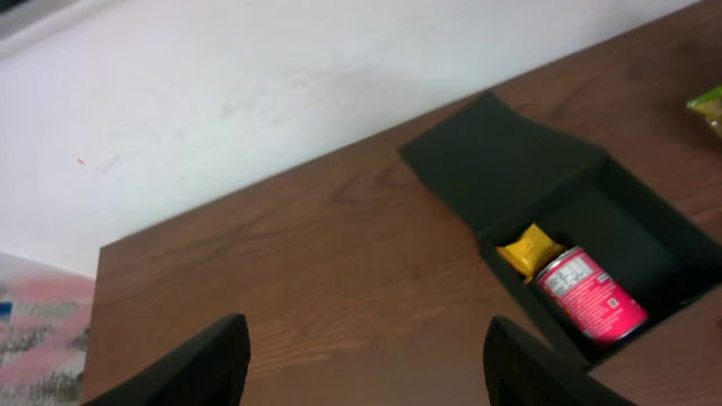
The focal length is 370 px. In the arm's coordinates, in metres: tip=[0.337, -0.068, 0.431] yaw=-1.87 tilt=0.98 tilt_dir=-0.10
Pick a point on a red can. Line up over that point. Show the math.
Red can: pixel (600, 306)
Spot straight below the gripper: (455, 388)
Error right in the image ≈ 0.170 m
Error up in the image ≈ 0.077 m
Image right, in the arm's axes = (cos(yaw), sin(yaw)) = (cos(-1.87), sin(-1.87)) = (-0.295, -0.956)
Image up, in the arm's axes = (-sin(yaw), cos(yaw)) = (0.956, -0.295)
Move = error right × image right + error up × image up = 0.170 × (-0.295, -0.956) + 0.077 × (0.956, -0.295) = (0.023, -0.185) m
New position = tip + move = (0.337, -0.068) + (0.023, -0.185) = (0.360, -0.253) m
Length of the move = √(0.023² + (-0.185)²) = 0.186 m
Lined up before moving (within 0.02 m)? 0.186 ≥ 0.02, so no
